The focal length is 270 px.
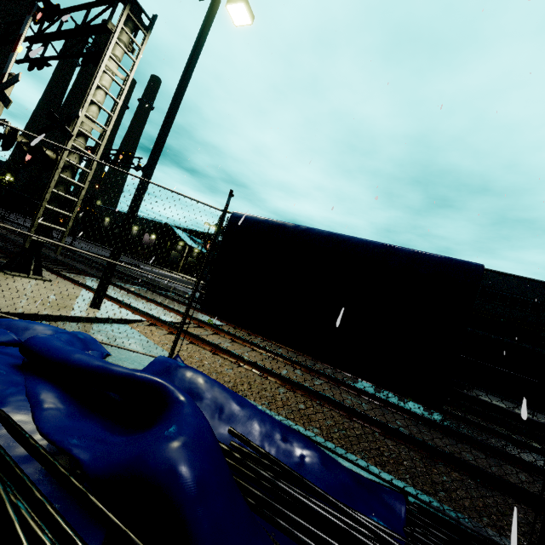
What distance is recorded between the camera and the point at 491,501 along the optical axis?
13.0 feet

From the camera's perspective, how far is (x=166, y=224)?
168ft

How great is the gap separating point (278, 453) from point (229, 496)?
1.38 meters

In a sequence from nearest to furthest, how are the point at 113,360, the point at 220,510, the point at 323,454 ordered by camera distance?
1. the point at 220,510
2. the point at 323,454
3. the point at 113,360

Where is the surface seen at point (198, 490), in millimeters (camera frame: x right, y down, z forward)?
(-520, 1541, 1922)

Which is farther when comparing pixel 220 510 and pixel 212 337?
pixel 212 337

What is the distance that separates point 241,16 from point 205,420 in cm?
1112

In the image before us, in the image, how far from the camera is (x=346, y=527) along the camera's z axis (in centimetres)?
234

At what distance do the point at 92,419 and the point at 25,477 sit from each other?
87 cm

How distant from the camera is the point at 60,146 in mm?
4652

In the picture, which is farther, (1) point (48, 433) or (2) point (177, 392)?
(2) point (177, 392)

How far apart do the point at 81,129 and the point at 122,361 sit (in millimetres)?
6980

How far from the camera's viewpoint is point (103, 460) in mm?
2096

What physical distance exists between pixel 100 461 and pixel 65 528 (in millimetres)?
446

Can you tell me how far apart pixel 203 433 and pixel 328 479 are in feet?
5.66

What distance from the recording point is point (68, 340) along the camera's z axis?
415 centimetres

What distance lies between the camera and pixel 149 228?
174 ft

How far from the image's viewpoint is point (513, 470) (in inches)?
220

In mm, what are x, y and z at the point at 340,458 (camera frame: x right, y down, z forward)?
(995, 2734, 4004)

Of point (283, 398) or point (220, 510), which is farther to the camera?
point (283, 398)

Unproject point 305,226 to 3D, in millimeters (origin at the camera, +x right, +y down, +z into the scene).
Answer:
(544, -756, 4523)

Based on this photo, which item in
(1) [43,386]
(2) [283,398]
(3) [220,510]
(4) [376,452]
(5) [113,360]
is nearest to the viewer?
(3) [220,510]

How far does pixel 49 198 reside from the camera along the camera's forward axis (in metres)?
7.84
